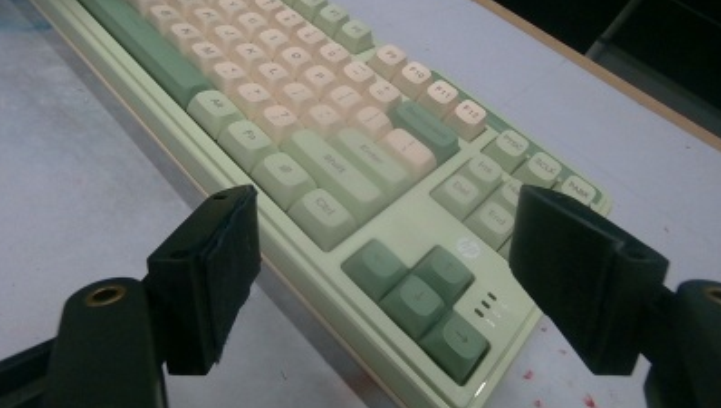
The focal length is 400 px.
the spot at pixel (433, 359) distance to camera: 13 cm
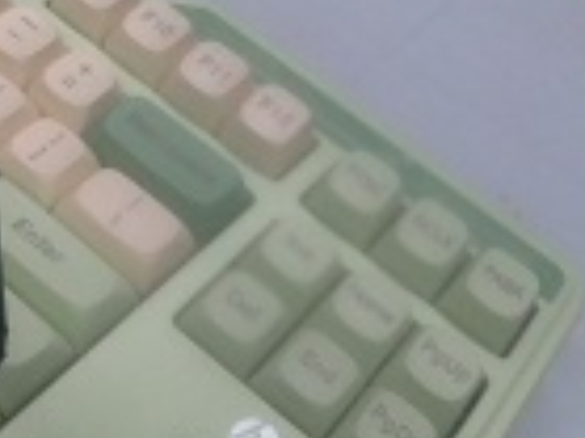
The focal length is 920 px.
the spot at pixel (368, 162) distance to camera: 22 cm
